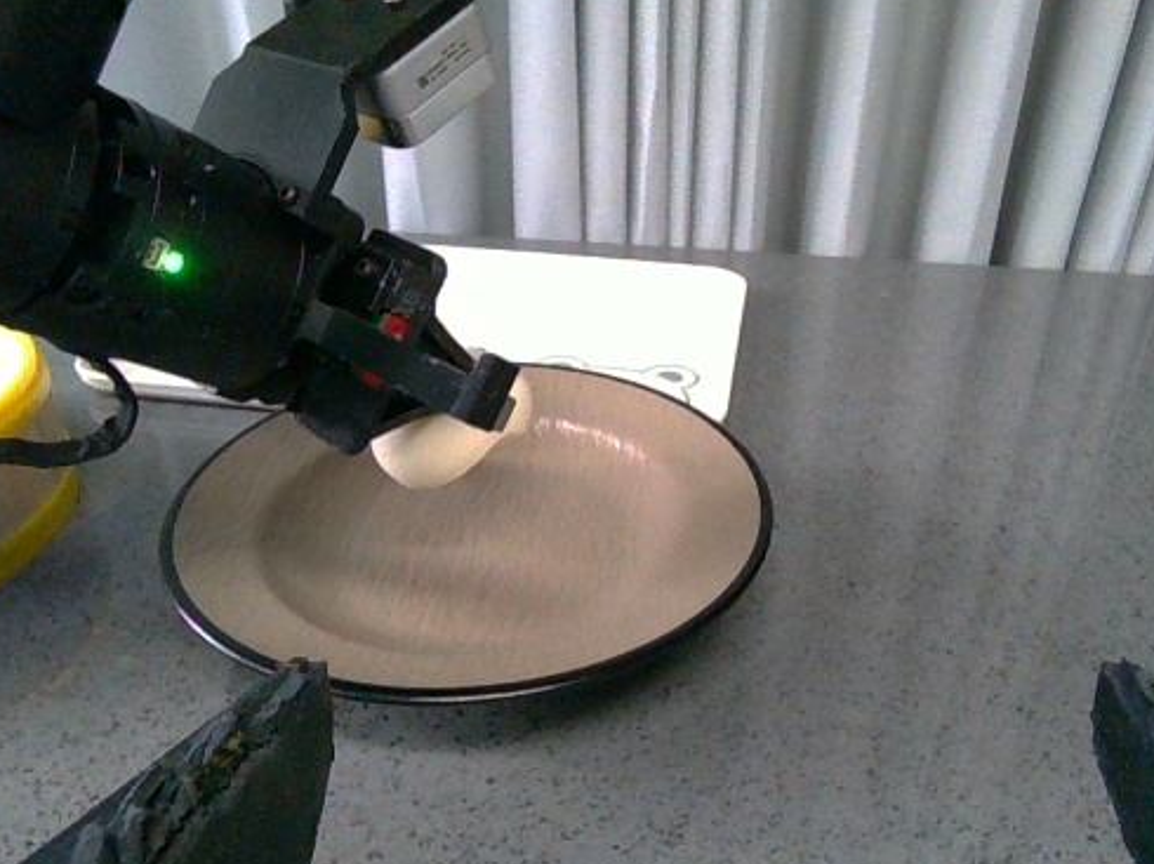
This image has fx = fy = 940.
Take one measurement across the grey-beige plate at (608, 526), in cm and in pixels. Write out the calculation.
Physical size ≈ 20.8 cm
Edges: (174, 599), (764, 485)
Size in pixels = √((764 - 174)² + (599 - 485)²) = 601 px
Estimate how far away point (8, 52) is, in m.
0.18
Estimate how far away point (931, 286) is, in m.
0.70
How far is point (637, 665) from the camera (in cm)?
27.5
